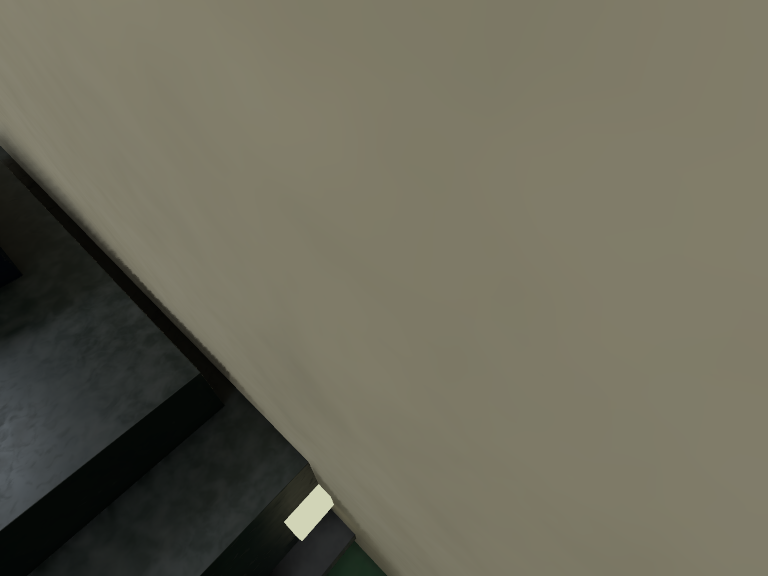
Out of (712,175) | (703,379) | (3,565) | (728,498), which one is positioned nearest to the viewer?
(712,175)

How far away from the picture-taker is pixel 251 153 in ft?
0.780

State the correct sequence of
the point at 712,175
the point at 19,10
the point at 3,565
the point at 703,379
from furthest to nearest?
the point at 3,565 → the point at 19,10 → the point at 703,379 → the point at 712,175

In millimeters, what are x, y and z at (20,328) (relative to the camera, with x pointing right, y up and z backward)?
(-875, -98, -1027)

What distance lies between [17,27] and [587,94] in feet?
1.832

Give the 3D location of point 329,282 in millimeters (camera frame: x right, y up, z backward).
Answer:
(-35, 4, -274)

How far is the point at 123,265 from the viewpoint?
4.071ft

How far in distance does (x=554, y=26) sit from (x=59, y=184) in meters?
1.320

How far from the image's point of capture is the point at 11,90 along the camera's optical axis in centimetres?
68.4

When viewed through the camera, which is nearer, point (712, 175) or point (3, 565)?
point (712, 175)

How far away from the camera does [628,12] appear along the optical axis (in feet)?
0.280

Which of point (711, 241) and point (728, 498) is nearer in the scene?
point (711, 241)

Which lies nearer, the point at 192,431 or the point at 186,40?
the point at 186,40

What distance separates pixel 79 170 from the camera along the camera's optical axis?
70.8cm

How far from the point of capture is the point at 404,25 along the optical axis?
12.2 centimetres

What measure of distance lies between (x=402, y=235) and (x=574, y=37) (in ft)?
0.338

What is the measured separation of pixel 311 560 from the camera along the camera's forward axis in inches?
55.32

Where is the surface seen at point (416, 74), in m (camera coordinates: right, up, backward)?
(0.010, 0.065, -0.130)

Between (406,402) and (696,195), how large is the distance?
0.245 meters

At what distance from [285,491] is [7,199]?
1.211 meters

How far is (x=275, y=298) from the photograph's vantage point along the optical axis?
14.94 inches

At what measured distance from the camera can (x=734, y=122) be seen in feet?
0.277

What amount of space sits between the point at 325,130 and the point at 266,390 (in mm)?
683
